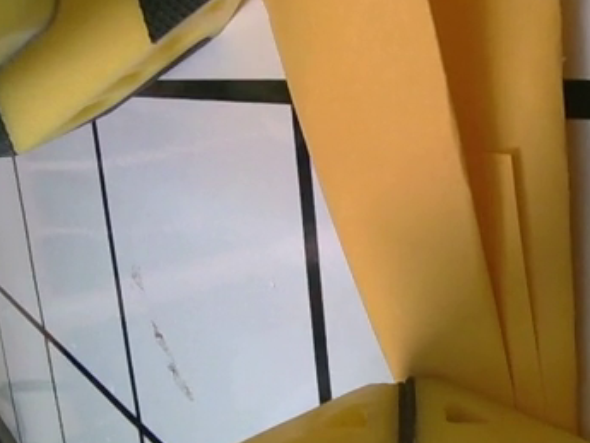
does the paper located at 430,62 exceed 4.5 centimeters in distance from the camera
yes
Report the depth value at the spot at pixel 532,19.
6.3 centimeters
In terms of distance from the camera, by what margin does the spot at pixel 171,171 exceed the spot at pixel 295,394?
2.5 centimeters
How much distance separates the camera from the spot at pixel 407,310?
8.9 centimeters
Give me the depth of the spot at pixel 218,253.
14.4 centimeters
